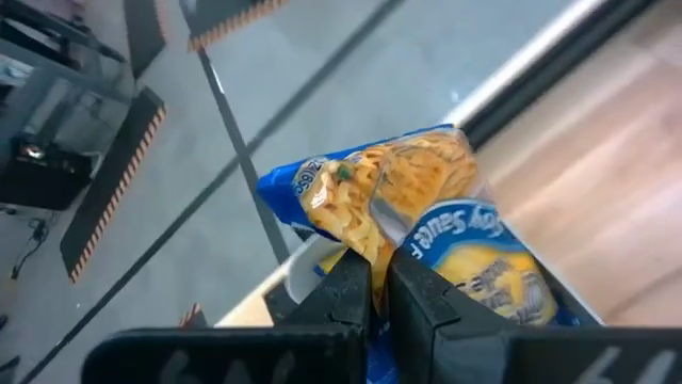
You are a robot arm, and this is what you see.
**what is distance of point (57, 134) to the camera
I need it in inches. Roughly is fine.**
101 in

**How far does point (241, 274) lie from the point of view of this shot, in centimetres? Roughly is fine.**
153 cm

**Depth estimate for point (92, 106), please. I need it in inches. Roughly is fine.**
101 in

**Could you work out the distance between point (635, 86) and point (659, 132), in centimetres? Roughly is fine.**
4 cm

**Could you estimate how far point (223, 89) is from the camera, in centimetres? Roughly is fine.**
193 cm

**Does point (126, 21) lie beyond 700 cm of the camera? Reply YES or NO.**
NO

